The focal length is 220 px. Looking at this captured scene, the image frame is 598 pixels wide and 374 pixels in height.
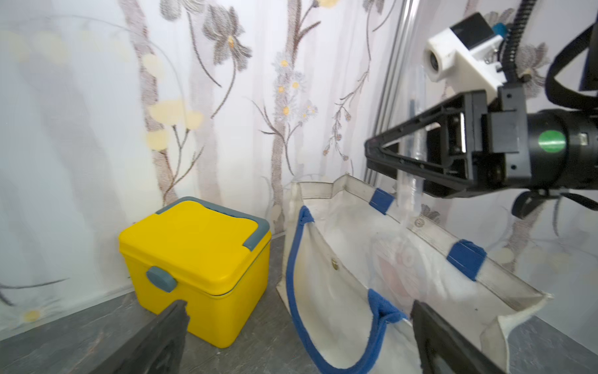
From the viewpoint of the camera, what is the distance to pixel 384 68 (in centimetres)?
67.3

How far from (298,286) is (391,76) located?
0.633 meters

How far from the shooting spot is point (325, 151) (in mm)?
663

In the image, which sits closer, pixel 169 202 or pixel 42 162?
pixel 42 162

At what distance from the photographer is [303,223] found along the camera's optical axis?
0.294 metres

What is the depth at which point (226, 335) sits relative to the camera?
1.126ft

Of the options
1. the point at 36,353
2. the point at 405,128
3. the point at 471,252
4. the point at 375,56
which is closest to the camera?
the point at 405,128

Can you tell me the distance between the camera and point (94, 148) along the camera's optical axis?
1.187 ft

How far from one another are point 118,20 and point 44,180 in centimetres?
25.4

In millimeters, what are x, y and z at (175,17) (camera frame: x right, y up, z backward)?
(-202, 260, -359)

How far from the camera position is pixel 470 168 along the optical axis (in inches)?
6.02

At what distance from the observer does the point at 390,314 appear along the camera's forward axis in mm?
187

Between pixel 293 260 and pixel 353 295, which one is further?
pixel 293 260

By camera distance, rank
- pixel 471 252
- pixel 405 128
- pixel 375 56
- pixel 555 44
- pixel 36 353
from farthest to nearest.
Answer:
1. pixel 375 56
2. pixel 555 44
3. pixel 36 353
4. pixel 471 252
5. pixel 405 128

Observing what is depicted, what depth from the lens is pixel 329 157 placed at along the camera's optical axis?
2.241 feet

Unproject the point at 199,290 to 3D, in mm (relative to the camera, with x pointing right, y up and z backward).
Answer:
(-135, -132, -302)

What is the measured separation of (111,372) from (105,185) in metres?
0.433

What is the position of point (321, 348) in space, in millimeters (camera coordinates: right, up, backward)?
(33, -216, -320)

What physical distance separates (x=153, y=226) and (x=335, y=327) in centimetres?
31.5

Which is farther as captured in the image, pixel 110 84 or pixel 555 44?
pixel 555 44

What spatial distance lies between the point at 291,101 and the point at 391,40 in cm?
37.3

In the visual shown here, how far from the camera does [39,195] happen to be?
34.3cm

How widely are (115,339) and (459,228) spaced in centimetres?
78.9
